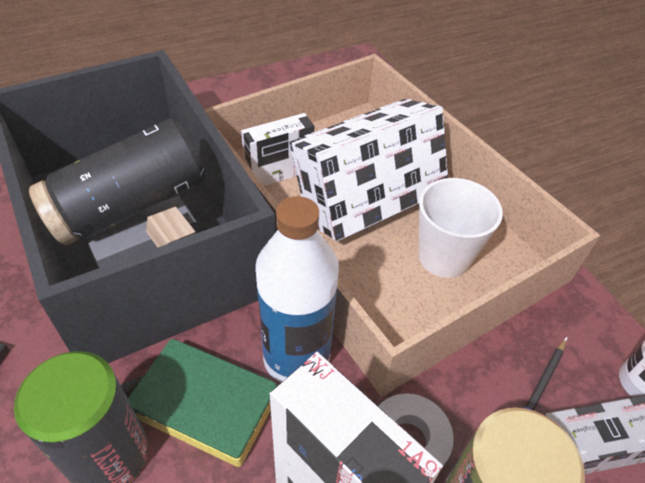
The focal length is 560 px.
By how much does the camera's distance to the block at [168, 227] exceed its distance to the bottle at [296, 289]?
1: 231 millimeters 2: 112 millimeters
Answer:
2
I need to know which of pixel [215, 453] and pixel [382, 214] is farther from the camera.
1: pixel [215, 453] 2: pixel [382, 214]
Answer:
2
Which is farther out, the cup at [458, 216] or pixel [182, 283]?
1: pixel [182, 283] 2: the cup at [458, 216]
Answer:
2
